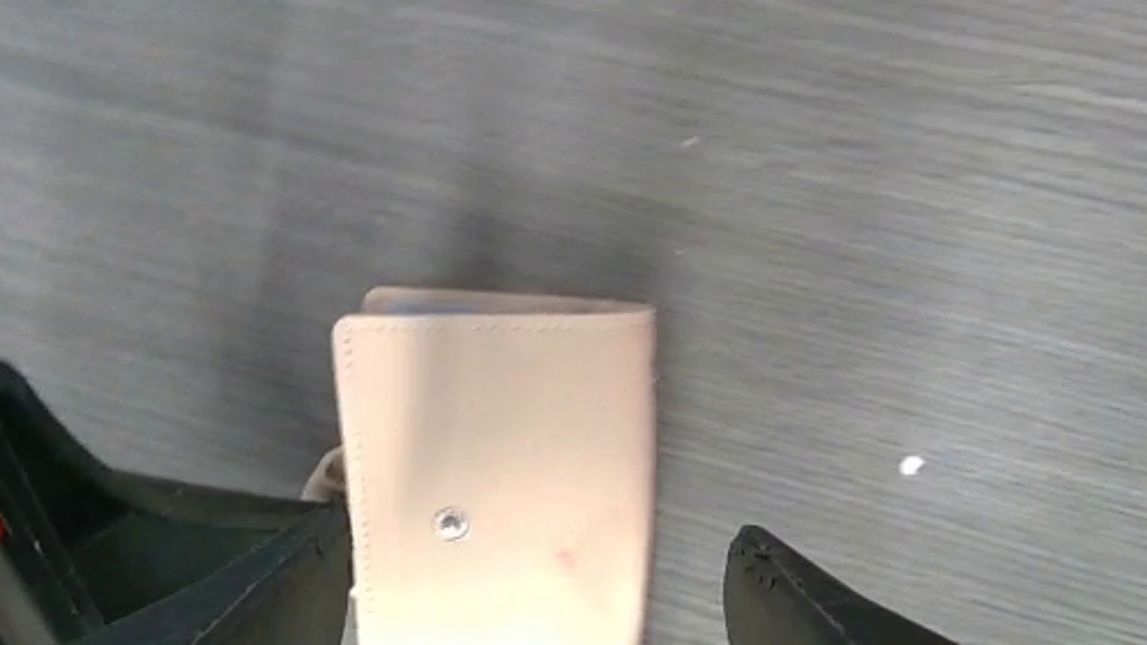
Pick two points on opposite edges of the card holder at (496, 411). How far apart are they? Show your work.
Physical size ~ 7.5 cm
Opposite edges: (347, 499), (653, 510)
Size in pixels = sqrt((653 - 347)**2 + (510 - 499)**2) = 306 px
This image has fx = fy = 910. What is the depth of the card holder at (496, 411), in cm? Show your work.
Depth = focal length * physical size / size in pixels = 910 * 7.5 / 306 = 22.3 cm
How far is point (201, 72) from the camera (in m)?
0.230
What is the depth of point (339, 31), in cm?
22.1
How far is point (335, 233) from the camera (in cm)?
23.4
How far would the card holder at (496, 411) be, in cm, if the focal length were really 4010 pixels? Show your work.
Depth = focal length * physical size / size in pixels = 4010 * 7.5 / 306 = 98.3 cm
